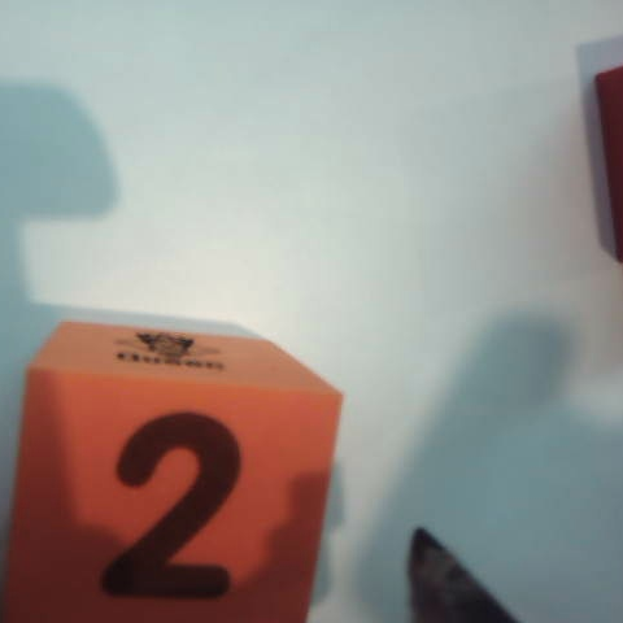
**To slip past the red block seen at (613,83) without contact, should the gripper travel along the left or right part of the frame?
A) left B) right**
A)

**Ranked by vertical place in the image, with rank 1 nearest the top edge, which of the orange block seen at (174,464) or the red block seen at (613,83) has the lower-numbered rank?
A) the red block B) the orange block**
A)

**Does nudging the red block seen at (613,83) toward the right edge of the picture mean closing in on the orange block seen at (174,464) sideways?
A) yes B) no**
B)

**If the camera were focused on the red block seen at (613,83), would switching to the orange block seen at (174,464) mean focusing nearer?
A) no B) yes**
B)

